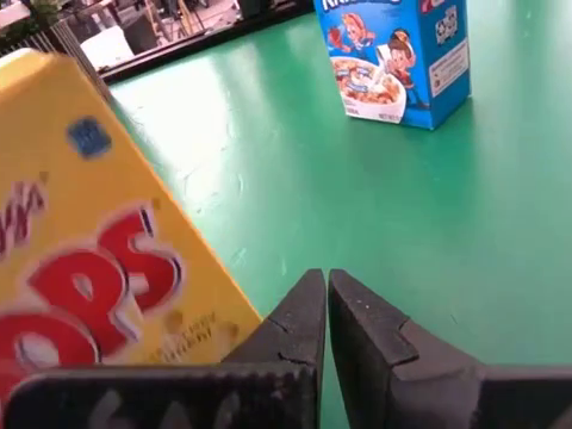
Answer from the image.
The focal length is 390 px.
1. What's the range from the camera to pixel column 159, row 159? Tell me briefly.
Somewhere near 349 mm.
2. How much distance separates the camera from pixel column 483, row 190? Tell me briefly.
Approximately 186 mm.
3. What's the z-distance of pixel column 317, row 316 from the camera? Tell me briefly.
Estimated at 76 mm.
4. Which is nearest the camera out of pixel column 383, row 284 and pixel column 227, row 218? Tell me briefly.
Closer: pixel column 383, row 284
